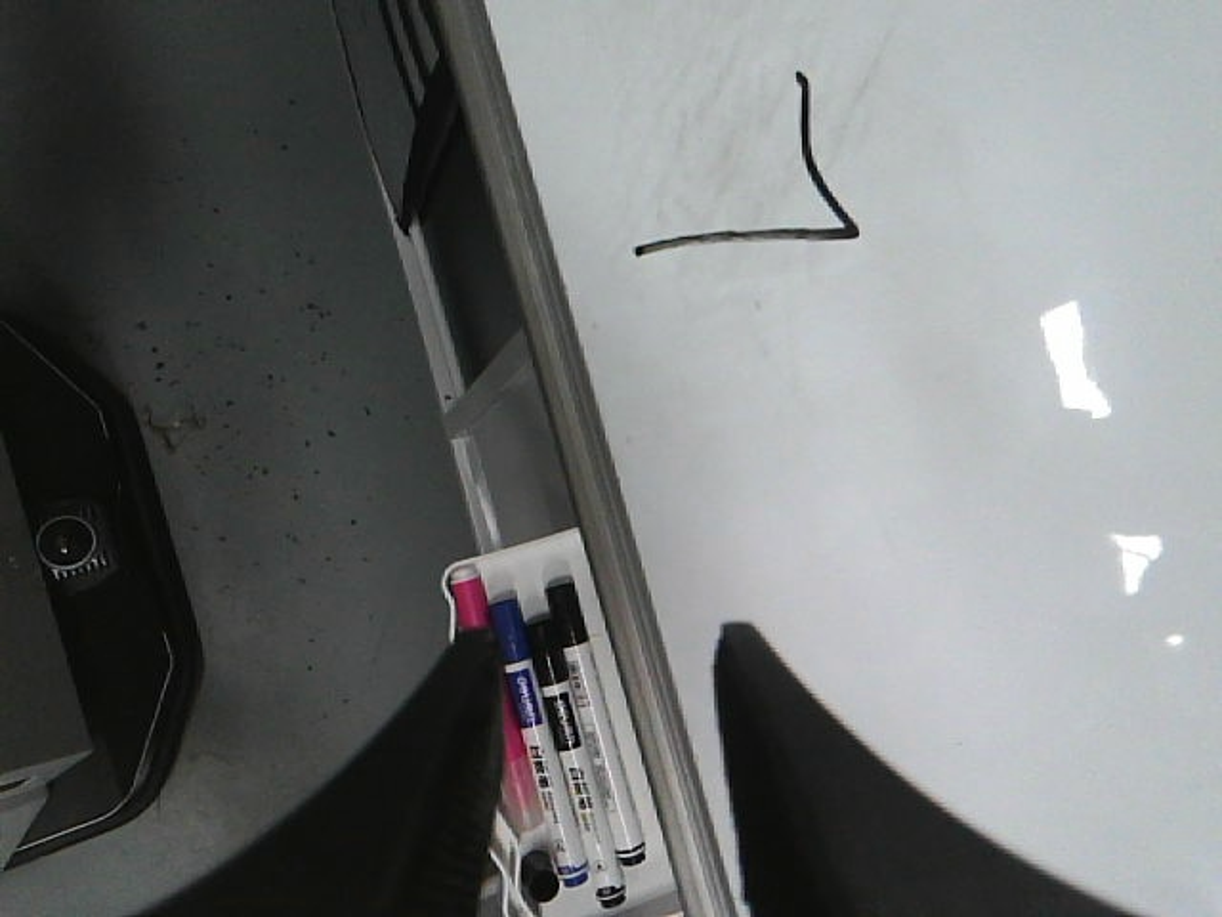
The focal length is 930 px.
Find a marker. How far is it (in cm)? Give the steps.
Position in the image: (562, 593)
Opposite edges: (557, 582), (635, 864)
Apparent span = √((635 − 557)² + (864 − 582)²) = 293 px
True span ≈ 14.4 cm
Depth = focal length × true span ÷ apparent span = 930 × 14.4 ÷ 293 = 45.7 cm
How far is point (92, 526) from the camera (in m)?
0.853
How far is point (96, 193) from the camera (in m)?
1.065
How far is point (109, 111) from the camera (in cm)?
108.6
